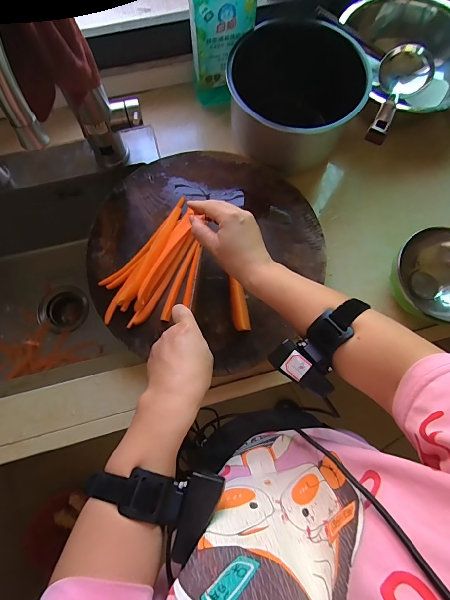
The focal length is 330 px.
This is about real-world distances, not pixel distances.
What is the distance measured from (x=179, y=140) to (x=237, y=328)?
1.257 feet

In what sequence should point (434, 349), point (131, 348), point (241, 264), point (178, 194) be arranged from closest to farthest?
point (434, 349), point (241, 264), point (131, 348), point (178, 194)

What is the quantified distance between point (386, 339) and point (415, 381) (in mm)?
45

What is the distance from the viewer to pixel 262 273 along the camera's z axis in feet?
1.26

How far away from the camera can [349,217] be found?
0.57 m

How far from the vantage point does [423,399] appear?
0.27 m

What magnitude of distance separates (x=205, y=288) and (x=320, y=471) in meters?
0.28

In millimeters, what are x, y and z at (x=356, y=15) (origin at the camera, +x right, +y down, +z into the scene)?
(230, -499, 583)

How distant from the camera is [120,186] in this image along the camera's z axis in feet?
1.79

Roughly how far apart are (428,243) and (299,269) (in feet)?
0.64

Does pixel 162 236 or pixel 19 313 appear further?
pixel 19 313

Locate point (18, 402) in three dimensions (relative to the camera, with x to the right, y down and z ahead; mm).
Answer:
(-306, 153, 494)

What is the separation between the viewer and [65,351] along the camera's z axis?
0.72 metres

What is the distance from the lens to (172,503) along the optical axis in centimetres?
29.1

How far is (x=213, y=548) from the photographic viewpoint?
26.5cm

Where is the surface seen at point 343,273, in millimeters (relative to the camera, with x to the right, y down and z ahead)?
(194, -44, 543)

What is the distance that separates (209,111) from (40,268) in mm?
501

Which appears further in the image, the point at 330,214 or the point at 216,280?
the point at 330,214

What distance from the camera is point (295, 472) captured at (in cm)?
36.0

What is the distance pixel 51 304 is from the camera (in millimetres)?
758

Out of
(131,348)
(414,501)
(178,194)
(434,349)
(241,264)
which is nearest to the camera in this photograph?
(414,501)

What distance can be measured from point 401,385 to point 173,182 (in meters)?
0.45
